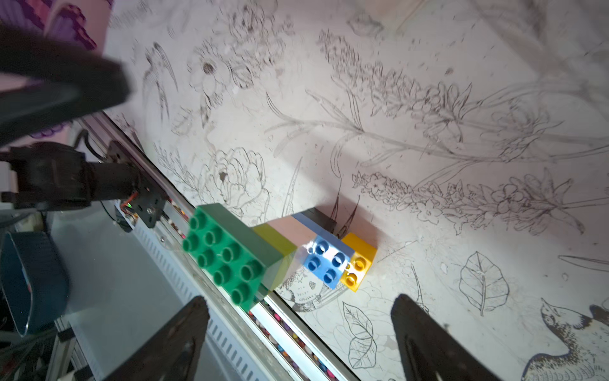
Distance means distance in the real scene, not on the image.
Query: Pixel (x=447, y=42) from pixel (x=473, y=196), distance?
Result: 12.8 centimeters or so.
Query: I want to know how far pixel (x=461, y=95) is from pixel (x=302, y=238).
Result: I'd say 17.9 centimeters.
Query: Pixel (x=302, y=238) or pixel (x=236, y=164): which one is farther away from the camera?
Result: My answer is pixel (x=236, y=164).
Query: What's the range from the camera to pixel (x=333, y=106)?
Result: Pixel (x=333, y=106) sits about 23.6 centimeters away.
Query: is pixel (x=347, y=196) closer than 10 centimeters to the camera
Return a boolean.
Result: False
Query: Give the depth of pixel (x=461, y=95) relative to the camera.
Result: Approximately 18.5 centimeters.
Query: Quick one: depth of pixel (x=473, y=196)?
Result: 18.3 centimeters from the camera.
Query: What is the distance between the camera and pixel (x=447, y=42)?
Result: The camera is 18.9 centimeters from pixel (x=447, y=42).
